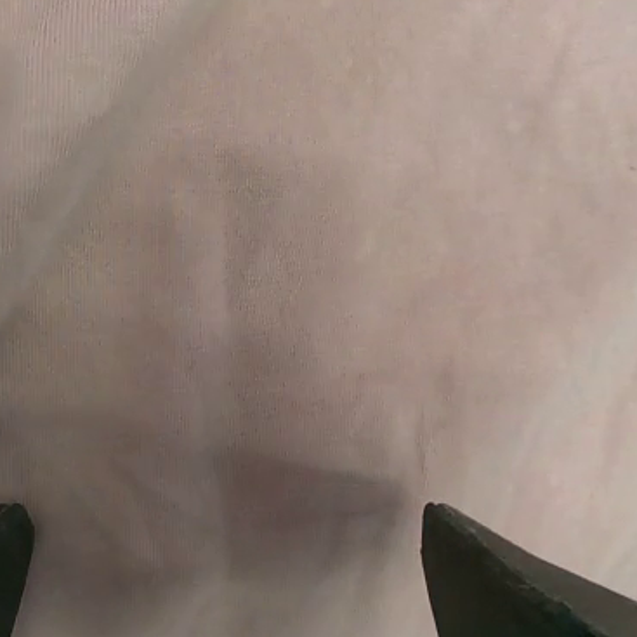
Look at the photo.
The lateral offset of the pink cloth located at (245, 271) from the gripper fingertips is 0.2 inches right.
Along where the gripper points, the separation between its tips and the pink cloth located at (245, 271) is 1.6 inches.
